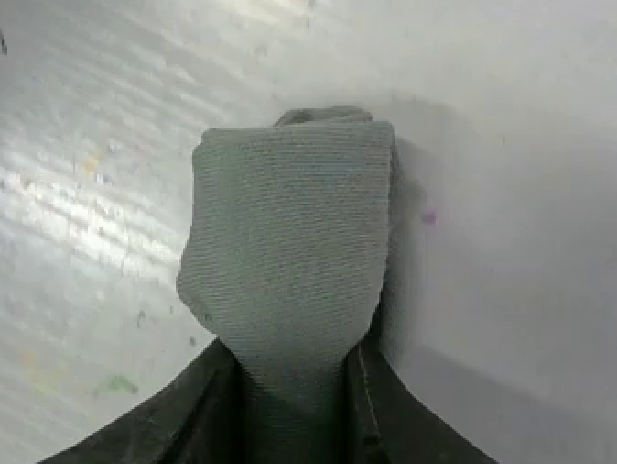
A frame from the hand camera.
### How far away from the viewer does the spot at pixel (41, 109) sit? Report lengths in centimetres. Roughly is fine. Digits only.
16

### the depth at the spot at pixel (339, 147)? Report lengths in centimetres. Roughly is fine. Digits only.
12

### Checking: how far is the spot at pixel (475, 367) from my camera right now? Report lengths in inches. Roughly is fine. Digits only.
6

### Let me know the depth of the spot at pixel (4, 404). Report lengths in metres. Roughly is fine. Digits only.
0.17

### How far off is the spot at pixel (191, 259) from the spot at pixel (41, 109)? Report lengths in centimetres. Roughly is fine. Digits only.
6

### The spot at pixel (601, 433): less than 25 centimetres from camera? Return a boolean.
True

